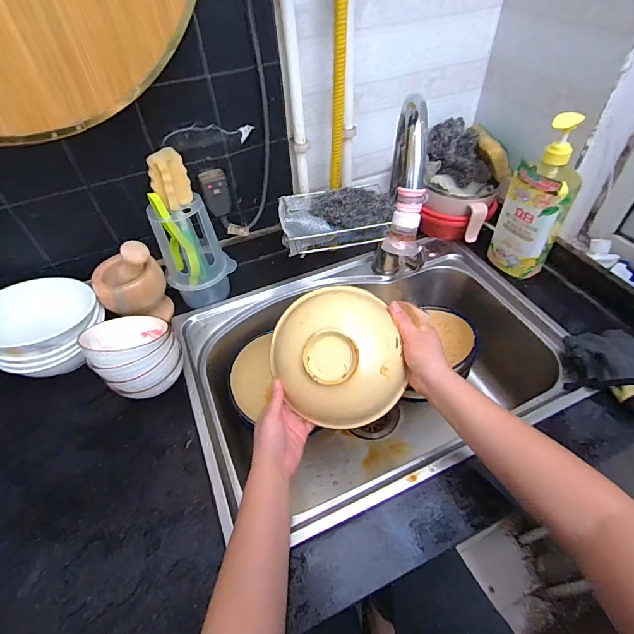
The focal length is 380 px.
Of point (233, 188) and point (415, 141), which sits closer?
point (415, 141)

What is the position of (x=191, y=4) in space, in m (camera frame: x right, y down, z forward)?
(-0.139, -0.345, 0.425)

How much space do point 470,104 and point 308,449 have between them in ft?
2.46

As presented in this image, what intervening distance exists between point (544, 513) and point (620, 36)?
0.62 meters

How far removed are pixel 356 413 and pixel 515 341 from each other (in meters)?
0.36

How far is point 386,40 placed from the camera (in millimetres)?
615

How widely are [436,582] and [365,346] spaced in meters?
0.38

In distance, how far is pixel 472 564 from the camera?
1023 millimetres

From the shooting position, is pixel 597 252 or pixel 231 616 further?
pixel 597 252

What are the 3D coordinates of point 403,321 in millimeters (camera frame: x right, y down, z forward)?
(114, 6, 506)

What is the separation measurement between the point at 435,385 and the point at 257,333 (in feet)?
1.18

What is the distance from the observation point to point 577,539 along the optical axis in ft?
1.11

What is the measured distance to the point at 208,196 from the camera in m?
0.63

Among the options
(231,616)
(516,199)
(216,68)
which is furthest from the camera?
(516,199)

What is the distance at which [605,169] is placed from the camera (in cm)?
65.9

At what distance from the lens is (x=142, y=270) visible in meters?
0.60

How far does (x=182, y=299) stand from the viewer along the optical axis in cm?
69.6

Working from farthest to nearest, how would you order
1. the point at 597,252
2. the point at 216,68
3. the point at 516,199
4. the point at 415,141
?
1. the point at 597,252
2. the point at 516,199
3. the point at 216,68
4. the point at 415,141

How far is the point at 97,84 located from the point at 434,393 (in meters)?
0.51

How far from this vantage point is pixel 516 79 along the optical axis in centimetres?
68.6

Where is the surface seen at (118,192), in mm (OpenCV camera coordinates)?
(-314, -197, 607)

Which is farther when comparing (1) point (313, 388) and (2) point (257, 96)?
(2) point (257, 96)

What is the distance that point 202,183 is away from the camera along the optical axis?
616 mm
